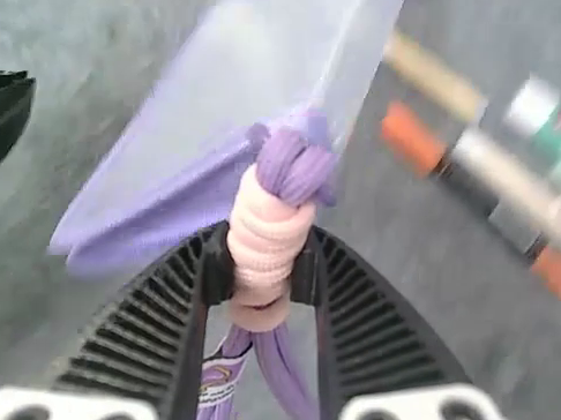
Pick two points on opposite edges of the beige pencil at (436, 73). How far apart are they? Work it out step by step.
Physical size: about 2.5 cm
Edge pixels: (423, 93), (445, 62)
Apparent size = sqrt((445 - 423)^2 + (93 - 62)^2) = 38 px
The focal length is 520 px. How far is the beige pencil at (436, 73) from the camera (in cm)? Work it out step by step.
Distance = focal length * physical size / apparent size = 520 * 2.5 / 38 = 34.2 cm
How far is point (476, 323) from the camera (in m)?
0.279
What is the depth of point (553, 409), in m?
0.267
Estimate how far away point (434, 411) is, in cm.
7.5
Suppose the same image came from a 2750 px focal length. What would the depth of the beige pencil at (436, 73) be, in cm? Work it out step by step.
Distance = focal length * physical size / apparent size = 2750 * 2.5 / 38 = 180.9 cm
